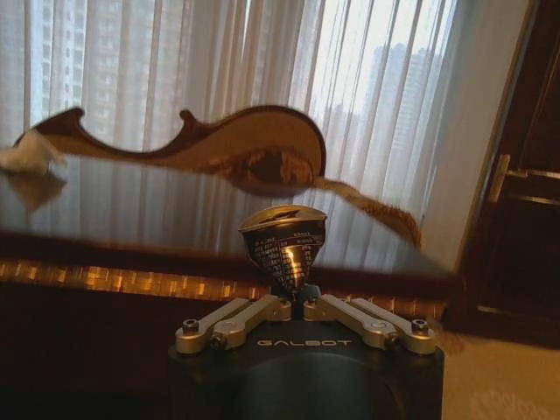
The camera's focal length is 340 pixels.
<question>How far is the spot at pixel <382, 196> from where the picture was taken?</question>
<answer>As far as I can tell, the spot at pixel <382, 196> is 262 cm from the camera.</answer>
<question>the depth at the spot at pixel <115, 86>?</question>
<answer>The distance from the camera to the spot at pixel <115, 86> comes out to 223 cm.</answer>
<question>Report the depth value at the spot at pixel <186, 136>.</question>
<answer>The depth of the spot at pixel <186, 136> is 183 cm.</answer>
<question>closer to camera: the spot at pixel <45, 86> or the spot at pixel <525, 38>?</question>
<answer>Weighing the spot at pixel <45, 86> against the spot at pixel <525, 38> for camera distance, the nearer is the spot at pixel <525, 38>.</answer>
